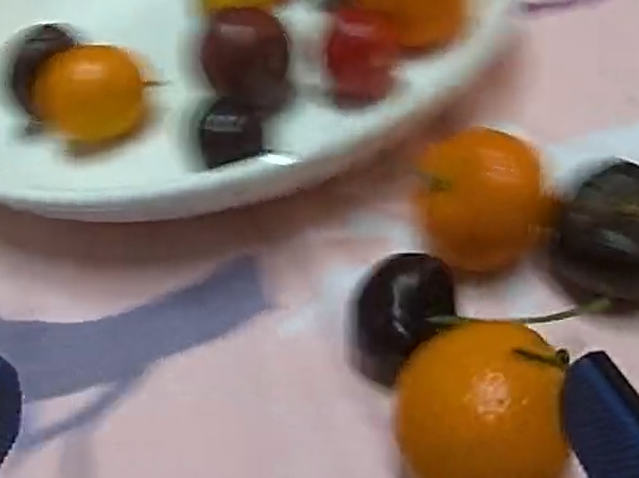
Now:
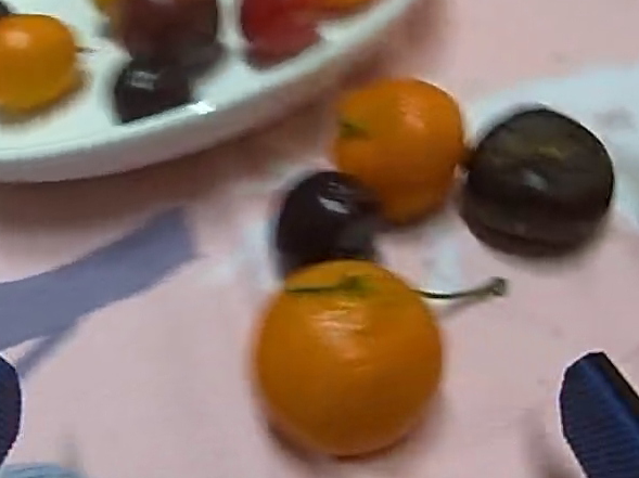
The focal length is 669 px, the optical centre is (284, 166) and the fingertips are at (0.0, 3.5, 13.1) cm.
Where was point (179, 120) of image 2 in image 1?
[259, 169]
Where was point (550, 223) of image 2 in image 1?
[629, 281]
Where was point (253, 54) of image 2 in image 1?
[330, 96]
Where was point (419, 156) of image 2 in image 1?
[501, 211]
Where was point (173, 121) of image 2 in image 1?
[252, 170]
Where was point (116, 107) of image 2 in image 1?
[190, 149]
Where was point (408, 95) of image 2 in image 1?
[490, 147]
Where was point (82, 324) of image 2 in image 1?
[154, 370]
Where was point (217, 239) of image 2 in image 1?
[294, 288]
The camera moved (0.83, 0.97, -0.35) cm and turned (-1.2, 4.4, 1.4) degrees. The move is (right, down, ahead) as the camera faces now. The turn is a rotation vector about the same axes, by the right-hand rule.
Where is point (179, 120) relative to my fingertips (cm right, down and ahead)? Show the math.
Match in image 1: (259, 169)
Lens distortion: small
With the camera's turn undone = (259, 169) rotated by (1.2, -4.4, -1.4) degrees = (207, 156)
Shift in y = 156 - 120 = 36 px
Pixels from centre = 156 - 166 = -10 px
Depth = (focal length · move down - pixels from centre · move ahead) / shift = (669 · 0.97 - (-10) · (-0.35)) / 36 = (648.93 - 3.5) / 36 = 645.43 / 36 = 17.9 cm
Right of the camera = (x - centre x) · depth / focal length = (179 - 284) · 17.9 / 669 = -2.8 cm
Down from the camera = (y - centre y) · depth / focal length = (120 - 166) · 17.9 / 669 = -1.2 cm
From the fingertips = (right, down, depth) - fingertips = (-2.8, -1.2, 17.9) - (0.0, 3.5, 13.1) = (-2.8, -4.7, 4.8) cm
Is that point where the fingertips would close? no
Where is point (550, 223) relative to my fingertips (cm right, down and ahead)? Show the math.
Match in image 1: (629, 281)
Lens distortion: too large to triangulate
Depth by eye ≈ 15.6 cm
Right of the camera ≈ 6.6 cm
Down from the camera ≈ 1.4 cm
From the fingertips = (right, down, depth) - fingertips = (6.6, 1.4, 15.6) - (0.0, 3.5, 13.1) = (6.6, -2.1, 2.5) cm
Is that point where the fingertips would close? no
